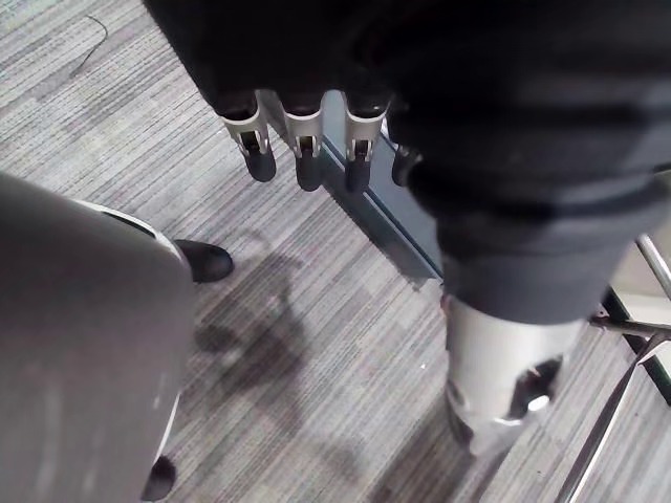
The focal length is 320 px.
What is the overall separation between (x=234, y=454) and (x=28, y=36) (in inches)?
28.97

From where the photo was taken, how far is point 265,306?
559 mm

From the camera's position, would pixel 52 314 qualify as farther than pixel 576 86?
Yes

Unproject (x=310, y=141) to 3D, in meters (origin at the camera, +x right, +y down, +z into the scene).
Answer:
(-0.016, -0.056, 0.150)

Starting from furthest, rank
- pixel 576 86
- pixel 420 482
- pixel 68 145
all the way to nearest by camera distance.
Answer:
pixel 420 482
pixel 68 145
pixel 576 86

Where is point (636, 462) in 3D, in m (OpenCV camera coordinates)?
(0.767, 0.532, 0.828)

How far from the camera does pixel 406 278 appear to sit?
2.102 ft

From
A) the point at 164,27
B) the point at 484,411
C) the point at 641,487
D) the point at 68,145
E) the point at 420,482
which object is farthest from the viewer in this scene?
the point at 641,487

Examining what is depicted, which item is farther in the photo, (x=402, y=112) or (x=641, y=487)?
(x=641, y=487)

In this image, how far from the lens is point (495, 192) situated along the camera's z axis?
7.5 centimetres

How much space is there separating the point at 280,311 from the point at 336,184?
253mm

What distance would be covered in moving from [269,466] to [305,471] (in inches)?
2.55

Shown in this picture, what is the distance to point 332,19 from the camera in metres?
0.06

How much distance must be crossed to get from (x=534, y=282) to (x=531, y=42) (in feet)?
0.20

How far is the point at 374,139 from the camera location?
149 mm

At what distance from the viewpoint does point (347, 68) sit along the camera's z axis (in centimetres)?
7.3

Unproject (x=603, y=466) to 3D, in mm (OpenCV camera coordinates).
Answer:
(645, 516, 793)

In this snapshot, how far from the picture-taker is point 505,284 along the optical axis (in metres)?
0.09

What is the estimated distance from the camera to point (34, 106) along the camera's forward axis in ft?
1.56

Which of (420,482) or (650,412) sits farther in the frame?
(650,412)

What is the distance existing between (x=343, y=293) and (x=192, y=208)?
0.985ft

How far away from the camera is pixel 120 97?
504mm
